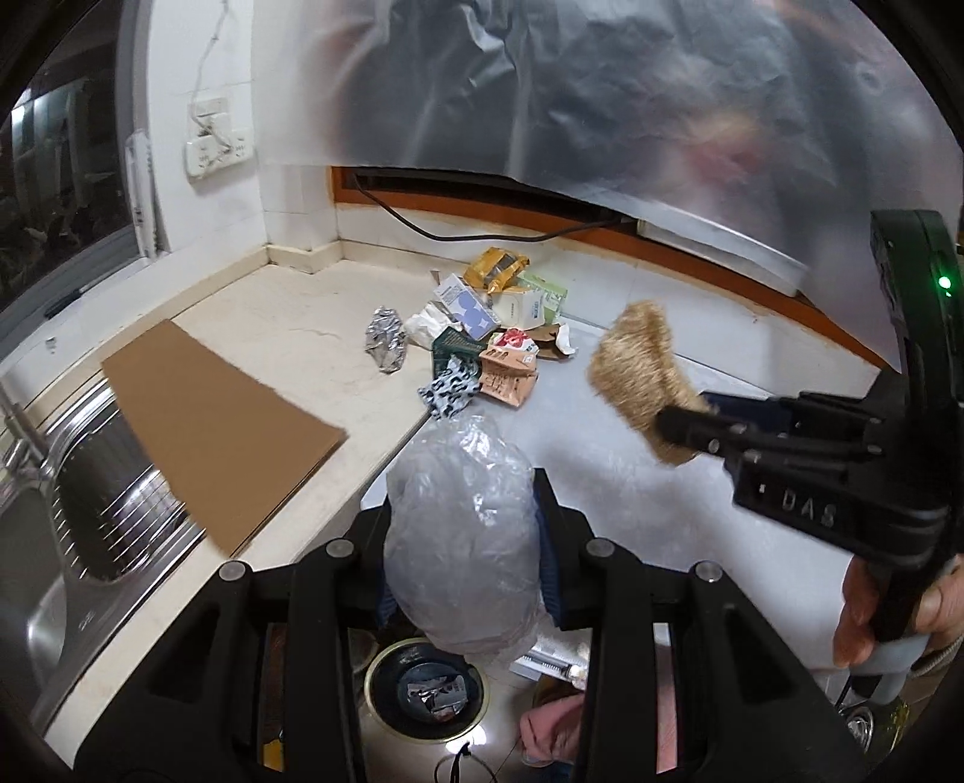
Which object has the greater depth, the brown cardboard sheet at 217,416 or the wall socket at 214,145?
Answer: wall socket
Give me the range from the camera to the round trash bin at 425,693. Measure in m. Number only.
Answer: 0.561
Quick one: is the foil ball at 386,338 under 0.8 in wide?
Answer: no
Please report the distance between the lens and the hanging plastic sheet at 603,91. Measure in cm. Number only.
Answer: 30.0
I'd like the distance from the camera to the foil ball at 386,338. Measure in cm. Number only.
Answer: 39.8
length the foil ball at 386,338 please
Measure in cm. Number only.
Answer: 7.4
